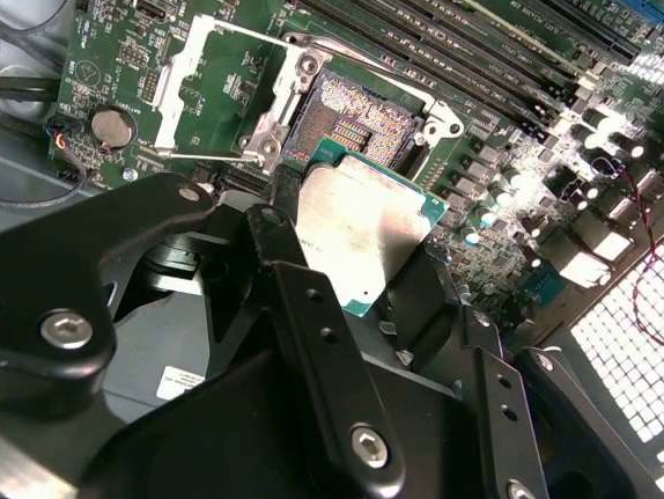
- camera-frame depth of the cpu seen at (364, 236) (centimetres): 14.7
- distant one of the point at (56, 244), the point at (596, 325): point at (596, 325)
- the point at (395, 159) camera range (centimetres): 24.8
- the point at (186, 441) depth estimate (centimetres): 6.1
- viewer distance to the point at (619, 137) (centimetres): 24.5
